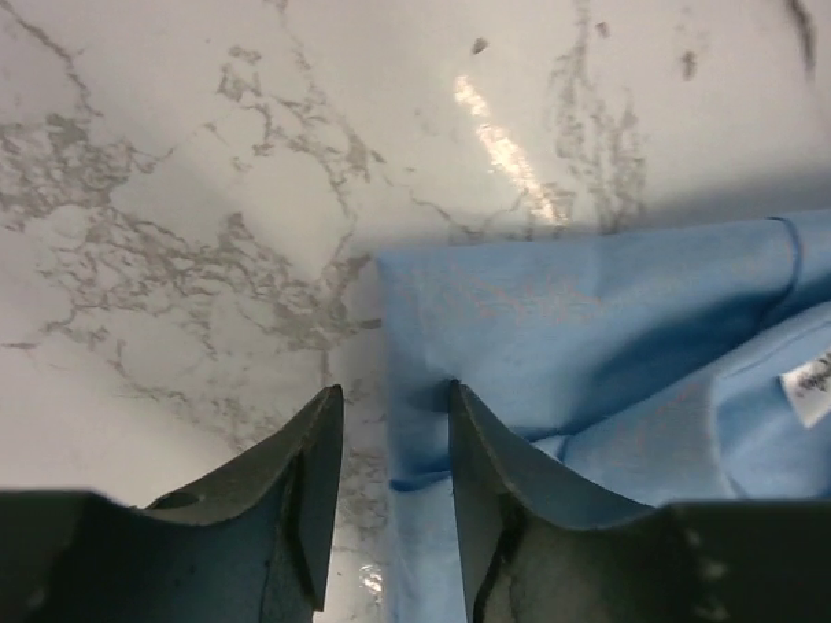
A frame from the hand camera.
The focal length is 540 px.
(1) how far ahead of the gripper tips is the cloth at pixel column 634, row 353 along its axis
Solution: 11 mm
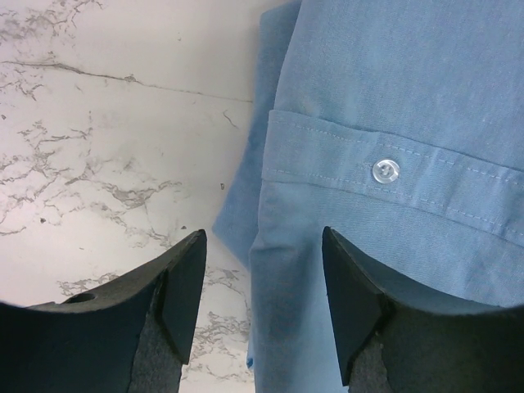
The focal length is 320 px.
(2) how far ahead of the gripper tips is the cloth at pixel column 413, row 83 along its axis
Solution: 45 mm
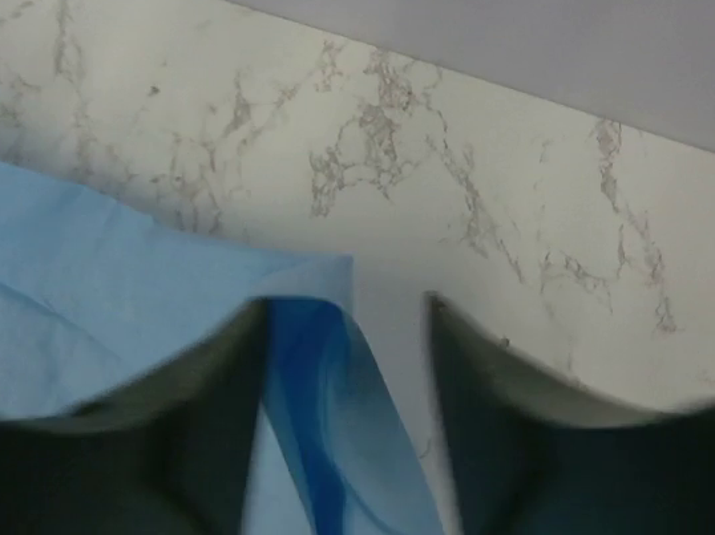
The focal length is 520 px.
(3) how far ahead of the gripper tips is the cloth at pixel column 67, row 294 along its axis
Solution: 109 mm
